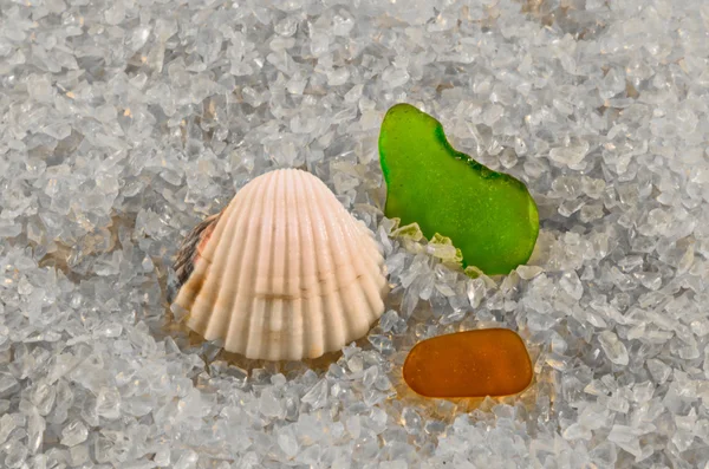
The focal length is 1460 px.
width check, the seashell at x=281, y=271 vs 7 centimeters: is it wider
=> no
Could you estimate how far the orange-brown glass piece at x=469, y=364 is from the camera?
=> roughly 20.8 centimeters
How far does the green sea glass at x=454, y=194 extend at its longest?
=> roughly 2.9 centimeters
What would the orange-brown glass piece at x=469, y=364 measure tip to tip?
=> roughly 1.8 centimeters
